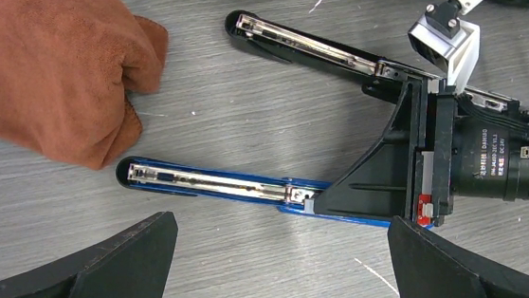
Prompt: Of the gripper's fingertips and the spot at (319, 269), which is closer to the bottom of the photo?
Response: the spot at (319, 269)

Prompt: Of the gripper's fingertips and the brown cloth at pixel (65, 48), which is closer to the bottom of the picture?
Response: the gripper's fingertips

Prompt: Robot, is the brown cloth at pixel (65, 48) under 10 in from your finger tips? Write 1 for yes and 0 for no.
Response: 1

